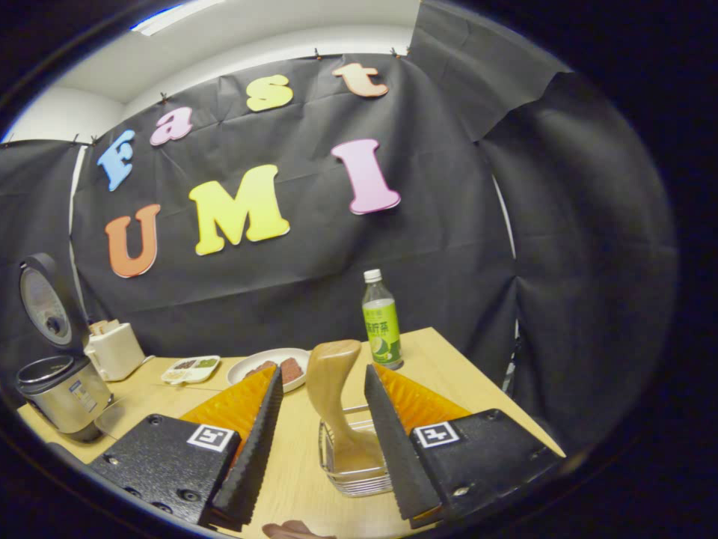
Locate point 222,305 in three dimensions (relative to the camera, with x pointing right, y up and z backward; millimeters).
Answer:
(-448, -135, -703)

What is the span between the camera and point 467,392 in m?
0.304

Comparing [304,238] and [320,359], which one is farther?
[304,238]

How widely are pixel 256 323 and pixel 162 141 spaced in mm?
960

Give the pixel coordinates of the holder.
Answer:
[354,468]

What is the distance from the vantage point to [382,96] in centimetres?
71.3

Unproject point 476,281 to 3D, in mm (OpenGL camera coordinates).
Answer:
(402, -41, -749)

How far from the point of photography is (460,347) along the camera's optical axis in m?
0.767

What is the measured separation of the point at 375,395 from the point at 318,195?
2.381ft

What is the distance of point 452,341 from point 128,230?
1.340m

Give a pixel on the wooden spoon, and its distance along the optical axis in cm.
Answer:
[336,390], 13.6 cm

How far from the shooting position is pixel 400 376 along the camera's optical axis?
127 millimetres

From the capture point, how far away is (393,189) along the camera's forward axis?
73.8 centimetres

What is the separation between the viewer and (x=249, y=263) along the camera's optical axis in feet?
2.369

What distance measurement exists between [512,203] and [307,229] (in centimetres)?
70.3

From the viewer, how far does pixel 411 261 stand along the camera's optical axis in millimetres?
751

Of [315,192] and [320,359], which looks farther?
[315,192]

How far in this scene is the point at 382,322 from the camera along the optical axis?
43.0 centimetres
